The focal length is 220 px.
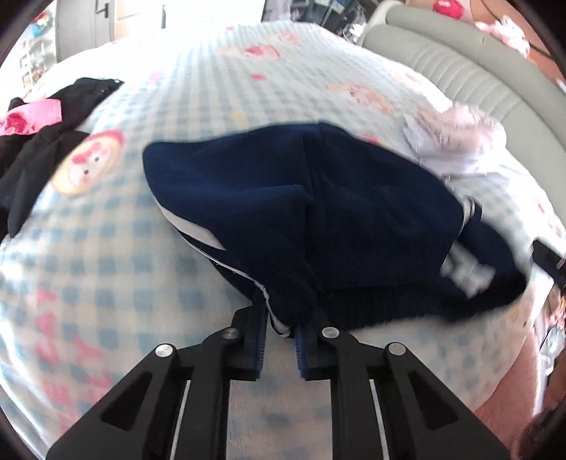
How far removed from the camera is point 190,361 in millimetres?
65

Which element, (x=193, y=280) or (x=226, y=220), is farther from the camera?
(x=193, y=280)

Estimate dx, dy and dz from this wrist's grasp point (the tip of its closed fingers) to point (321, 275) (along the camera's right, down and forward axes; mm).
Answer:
(25, -11, -7)

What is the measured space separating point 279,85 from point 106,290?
40.6cm

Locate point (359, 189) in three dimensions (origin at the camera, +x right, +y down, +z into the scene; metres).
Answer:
(0.059, -0.033, 0.147)

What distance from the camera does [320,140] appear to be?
0.155 meters

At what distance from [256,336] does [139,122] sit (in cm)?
29.7

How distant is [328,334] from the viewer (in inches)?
2.96

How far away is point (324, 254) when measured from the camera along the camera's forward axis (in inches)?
4.96

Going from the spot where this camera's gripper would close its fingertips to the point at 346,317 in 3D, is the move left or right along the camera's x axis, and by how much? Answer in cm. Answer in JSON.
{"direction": "right", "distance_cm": 4.4}

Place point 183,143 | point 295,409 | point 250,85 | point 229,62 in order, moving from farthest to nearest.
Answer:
point 229,62
point 250,85
point 183,143
point 295,409

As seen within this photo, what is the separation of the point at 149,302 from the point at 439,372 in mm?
222

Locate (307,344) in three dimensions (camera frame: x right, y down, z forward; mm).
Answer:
(11, 42, 74)

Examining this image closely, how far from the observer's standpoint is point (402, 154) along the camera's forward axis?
0.950 ft

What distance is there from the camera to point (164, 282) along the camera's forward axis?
4.91 inches

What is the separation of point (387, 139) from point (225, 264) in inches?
13.20

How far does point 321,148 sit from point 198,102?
8.93 inches

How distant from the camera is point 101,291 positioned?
0.355ft

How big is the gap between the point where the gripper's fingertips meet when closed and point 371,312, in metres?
0.066

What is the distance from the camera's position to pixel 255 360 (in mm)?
68

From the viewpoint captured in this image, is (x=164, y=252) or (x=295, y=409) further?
(x=164, y=252)

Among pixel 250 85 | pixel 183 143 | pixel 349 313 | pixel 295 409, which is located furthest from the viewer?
pixel 250 85

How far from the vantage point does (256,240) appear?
98 mm

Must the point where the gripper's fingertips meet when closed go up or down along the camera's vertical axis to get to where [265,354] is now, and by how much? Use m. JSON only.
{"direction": "down", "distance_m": 0.035}

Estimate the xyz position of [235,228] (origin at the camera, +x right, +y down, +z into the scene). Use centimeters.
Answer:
(-1.9, -0.3, 9.9)

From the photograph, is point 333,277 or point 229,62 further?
point 229,62

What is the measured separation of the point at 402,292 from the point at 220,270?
0.129 m
